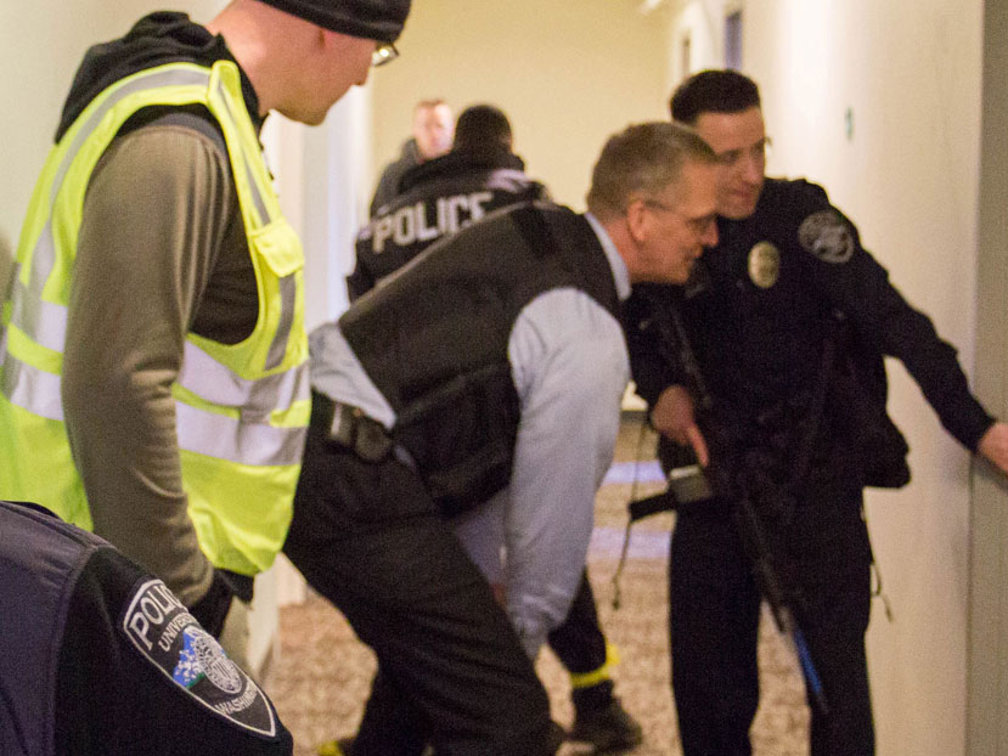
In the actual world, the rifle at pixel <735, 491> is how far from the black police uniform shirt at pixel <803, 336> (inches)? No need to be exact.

Around 10 inches, point to point.

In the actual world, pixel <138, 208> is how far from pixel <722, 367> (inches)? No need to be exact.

Around 61 inches, point to point.

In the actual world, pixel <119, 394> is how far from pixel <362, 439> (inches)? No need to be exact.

Around 32 inches, point to point.

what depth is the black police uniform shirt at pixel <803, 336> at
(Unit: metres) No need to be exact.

Depth: 3.42 metres.

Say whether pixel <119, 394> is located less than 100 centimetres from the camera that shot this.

no

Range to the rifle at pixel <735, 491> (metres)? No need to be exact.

Its depth is about 3.39 metres.

